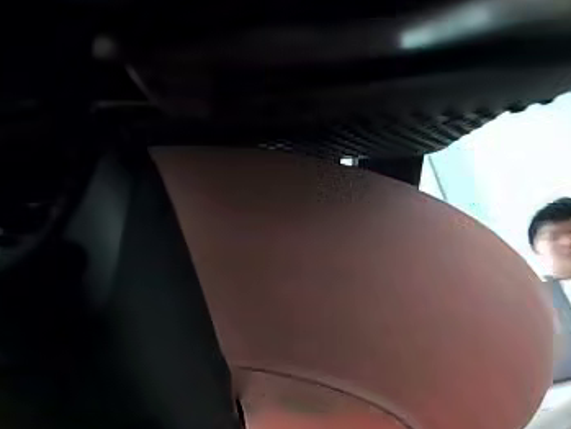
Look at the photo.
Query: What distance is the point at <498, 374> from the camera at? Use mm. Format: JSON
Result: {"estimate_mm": 93}
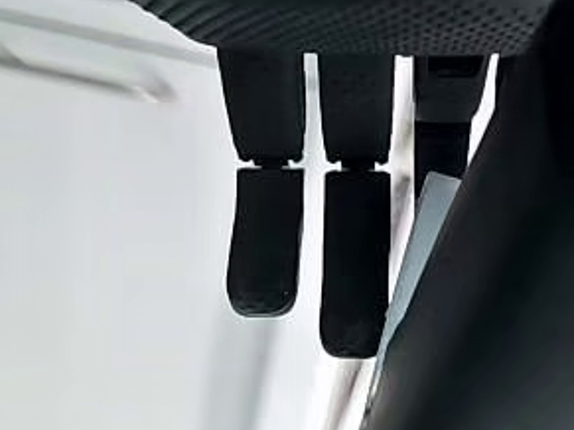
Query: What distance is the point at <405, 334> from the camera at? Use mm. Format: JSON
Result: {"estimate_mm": 64}
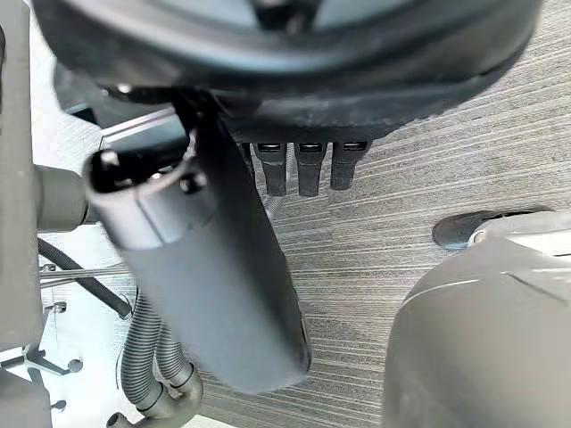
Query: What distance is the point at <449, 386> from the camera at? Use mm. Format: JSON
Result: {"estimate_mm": 113}
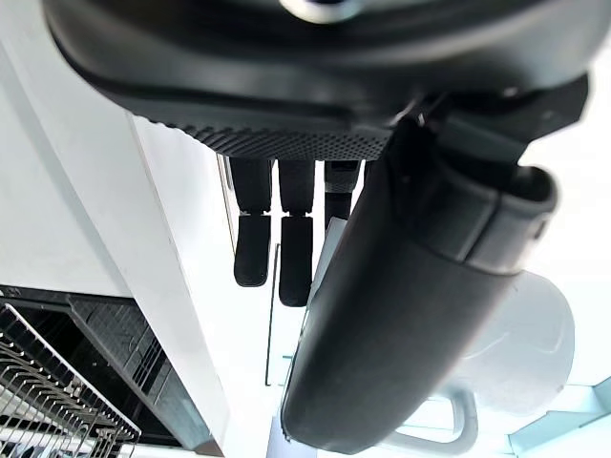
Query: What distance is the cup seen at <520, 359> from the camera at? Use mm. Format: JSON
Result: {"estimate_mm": 130}
